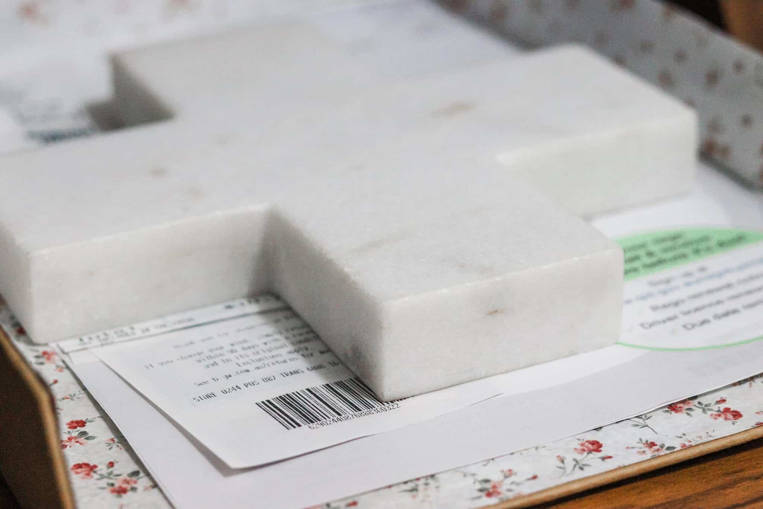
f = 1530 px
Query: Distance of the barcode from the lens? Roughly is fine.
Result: Depth: 40 centimetres.
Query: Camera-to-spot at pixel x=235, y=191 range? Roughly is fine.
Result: Close to 45 centimetres.
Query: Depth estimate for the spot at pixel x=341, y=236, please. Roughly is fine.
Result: Depth: 42 centimetres.
